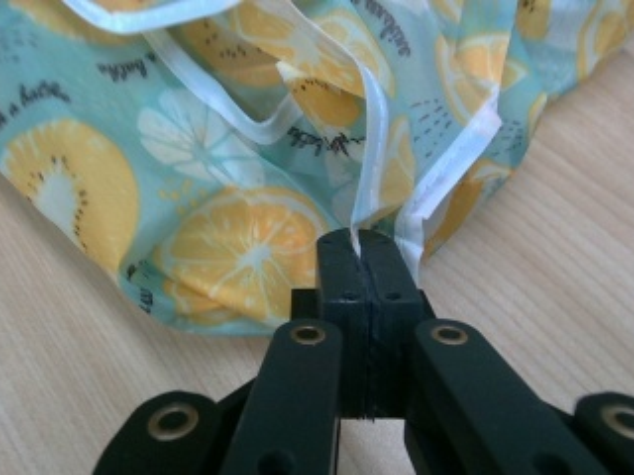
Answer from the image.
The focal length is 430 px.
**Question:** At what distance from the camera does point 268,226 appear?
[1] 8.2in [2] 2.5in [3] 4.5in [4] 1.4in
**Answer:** [3] 4.5in

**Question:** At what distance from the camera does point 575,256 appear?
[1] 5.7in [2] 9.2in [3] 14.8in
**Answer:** [1] 5.7in

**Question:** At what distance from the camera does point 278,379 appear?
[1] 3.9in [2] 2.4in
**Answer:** [2] 2.4in

